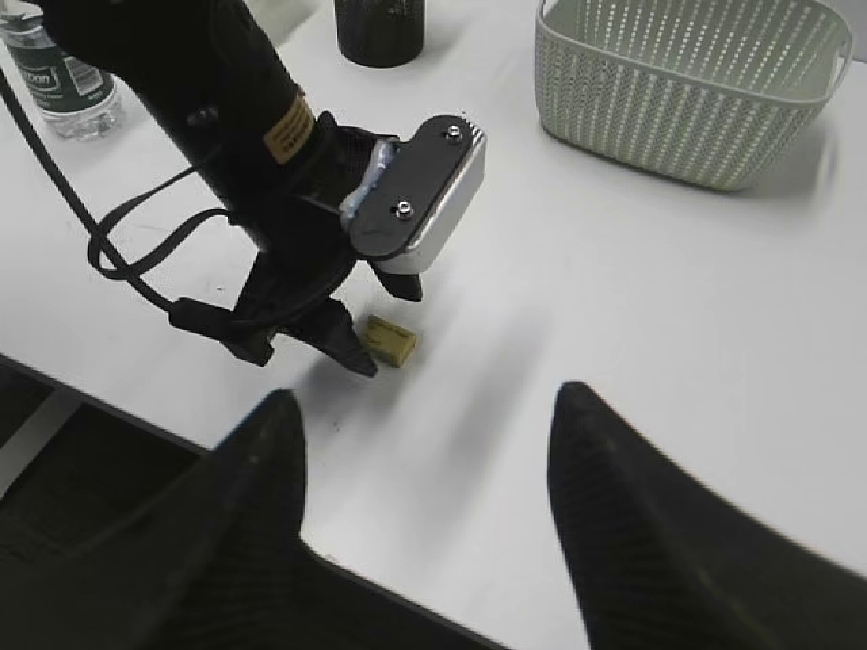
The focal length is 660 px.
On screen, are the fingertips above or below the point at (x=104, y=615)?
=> Above
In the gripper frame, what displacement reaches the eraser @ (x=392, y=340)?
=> Left 1.7 centimetres, then down 10.6 centimetres, then forward 23.9 centimetres
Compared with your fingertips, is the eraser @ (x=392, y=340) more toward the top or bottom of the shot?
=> Top
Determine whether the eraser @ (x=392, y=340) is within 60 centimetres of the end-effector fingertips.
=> Yes
